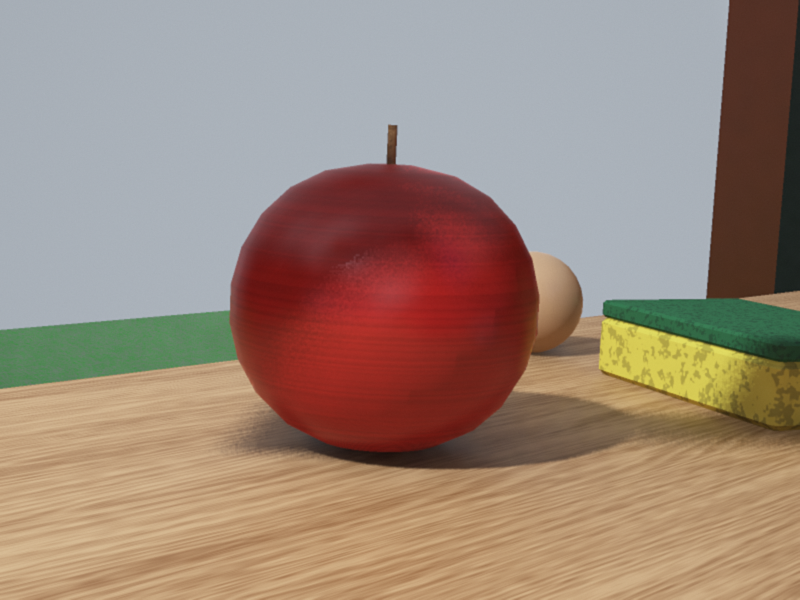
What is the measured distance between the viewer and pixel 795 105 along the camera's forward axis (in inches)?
88.47

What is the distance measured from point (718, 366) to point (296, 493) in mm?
168

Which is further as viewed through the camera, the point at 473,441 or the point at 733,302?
the point at 733,302

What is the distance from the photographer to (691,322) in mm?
417

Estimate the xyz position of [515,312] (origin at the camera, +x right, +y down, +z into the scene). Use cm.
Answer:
(2.8, 0.3, 31.4)

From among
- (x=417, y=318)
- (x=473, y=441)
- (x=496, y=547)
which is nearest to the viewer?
(x=496, y=547)

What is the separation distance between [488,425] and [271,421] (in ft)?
0.206

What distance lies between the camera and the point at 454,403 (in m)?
0.311

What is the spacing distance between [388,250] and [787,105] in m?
4.986

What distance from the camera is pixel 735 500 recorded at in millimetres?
305

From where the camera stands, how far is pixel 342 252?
302 mm

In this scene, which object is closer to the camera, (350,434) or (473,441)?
(350,434)

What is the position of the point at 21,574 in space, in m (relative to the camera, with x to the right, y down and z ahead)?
(-0.069, 0.050, 0.233)

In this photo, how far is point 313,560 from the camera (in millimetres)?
248

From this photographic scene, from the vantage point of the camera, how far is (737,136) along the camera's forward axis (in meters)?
5.338

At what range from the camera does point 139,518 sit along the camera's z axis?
0.269m

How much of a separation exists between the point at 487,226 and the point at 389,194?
0.026 metres
